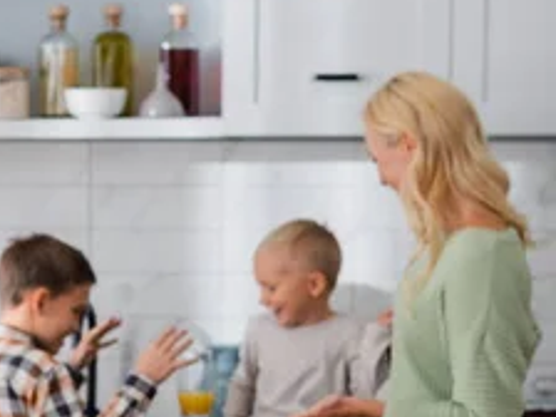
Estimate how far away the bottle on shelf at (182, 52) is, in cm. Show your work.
Opposite edges: (184, 4), (184, 115)
True size ≈ 24.1 cm
Size in pixels = 115 - 4 = 111 px
Focal length ≈ 1970 px
Distance from the camera = focal length · true size / size in pixels = 1970 · 24.1 / 111 = 427.7 cm
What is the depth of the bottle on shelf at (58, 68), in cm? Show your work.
Opposite edges: (59, 4), (58, 117)
True size ≈ 24.6 cm
Size in pixels = √((59 - 58)² + (117 - 4)²) = 113 px
Distance from the camera = focal length · true size / size in pixels = 1970 · 24.6 / 113 = 428.9 cm
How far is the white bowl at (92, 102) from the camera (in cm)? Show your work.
Opposite edges: (64, 102), (127, 104)
True size ≈ 13.3 cm
Size in pixels = √((127 - 64)² + (104 - 102)²) = 63 px
Distance from the camera = focal length · true size / size in pixels = 1970 · 13.3 / 63 = 415.9 cm
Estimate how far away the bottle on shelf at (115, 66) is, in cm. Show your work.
Opposite edges: (120, 4), (120, 112)
True size ≈ 23.5 cm
Size in pixels = 112 - 4 = 108 px
Distance from the camera = focal length · true size / size in pixels = 1970 · 23.5 / 108 = 428.7 cm
